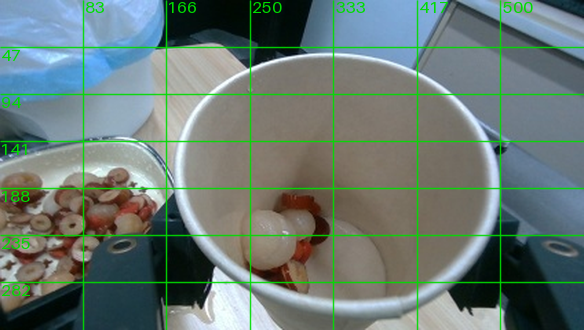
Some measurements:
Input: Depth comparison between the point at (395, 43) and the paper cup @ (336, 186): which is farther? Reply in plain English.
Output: That's the point at (395, 43).
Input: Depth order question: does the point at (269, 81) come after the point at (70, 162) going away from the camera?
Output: no
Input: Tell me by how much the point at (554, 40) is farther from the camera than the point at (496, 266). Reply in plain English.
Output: Something like 91.7 cm.
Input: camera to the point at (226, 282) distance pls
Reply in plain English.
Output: 32.5 cm or so.
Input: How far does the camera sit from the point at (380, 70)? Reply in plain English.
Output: It's 9.2 cm away.
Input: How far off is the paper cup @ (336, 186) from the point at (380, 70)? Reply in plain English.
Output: That's roughly 7.3 cm.
